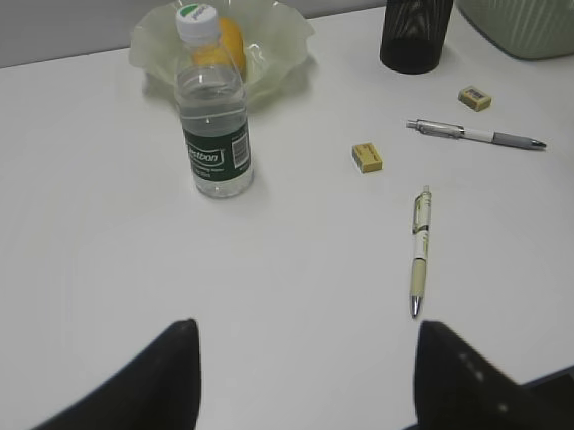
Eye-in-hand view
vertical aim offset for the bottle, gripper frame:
2.9 centimetres up.
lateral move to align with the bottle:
7.3 centimetres left.
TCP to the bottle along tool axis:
31.3 centimetres.
